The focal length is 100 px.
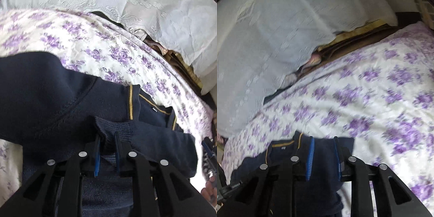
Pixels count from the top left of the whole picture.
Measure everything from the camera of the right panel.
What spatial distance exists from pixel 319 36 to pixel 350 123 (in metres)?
0.409

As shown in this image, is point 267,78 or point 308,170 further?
point 267,78

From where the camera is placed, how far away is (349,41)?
0.424m

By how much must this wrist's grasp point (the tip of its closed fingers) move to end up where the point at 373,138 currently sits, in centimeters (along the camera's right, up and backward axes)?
(8.0, -0.6, -2.5)

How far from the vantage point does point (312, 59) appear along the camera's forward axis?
483 mm

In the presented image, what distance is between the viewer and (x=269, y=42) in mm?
387

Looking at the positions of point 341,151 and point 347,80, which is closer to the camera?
point 341,151

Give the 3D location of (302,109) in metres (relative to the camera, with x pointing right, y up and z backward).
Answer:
(-0.072, -0.002, -0.323)

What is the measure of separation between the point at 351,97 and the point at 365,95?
0.036 meters

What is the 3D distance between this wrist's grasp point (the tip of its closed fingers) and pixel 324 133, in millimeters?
95

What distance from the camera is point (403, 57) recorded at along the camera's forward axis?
0.206 meters

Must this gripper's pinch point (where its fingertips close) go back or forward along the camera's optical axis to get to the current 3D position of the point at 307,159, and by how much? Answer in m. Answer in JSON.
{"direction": "back", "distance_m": 0.048}

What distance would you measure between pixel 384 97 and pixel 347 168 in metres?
0.176

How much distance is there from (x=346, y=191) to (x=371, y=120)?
128mm

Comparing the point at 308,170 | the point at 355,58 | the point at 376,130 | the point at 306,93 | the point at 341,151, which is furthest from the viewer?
the point at 306,93

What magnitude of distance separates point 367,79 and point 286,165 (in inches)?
10.21

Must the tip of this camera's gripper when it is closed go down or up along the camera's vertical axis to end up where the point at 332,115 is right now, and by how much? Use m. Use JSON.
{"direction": "up", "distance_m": 0.025}

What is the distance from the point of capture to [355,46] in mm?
425

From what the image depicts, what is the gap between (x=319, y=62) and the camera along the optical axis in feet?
1.681

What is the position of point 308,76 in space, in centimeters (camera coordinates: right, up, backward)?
(-7.0, 13.3, -40.4)

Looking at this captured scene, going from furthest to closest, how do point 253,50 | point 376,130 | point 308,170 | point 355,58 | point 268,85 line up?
1. point 268,85
2. point 253,50
3. point 355,58
4. point 376,130
5. point 308,170

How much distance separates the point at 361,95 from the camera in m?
0.228

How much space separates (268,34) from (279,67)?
7.85 inches

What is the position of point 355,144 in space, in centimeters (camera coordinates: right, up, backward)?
(5.3, -6.2, -16.5)

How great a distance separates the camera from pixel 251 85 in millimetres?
524

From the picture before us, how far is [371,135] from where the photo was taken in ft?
0.512
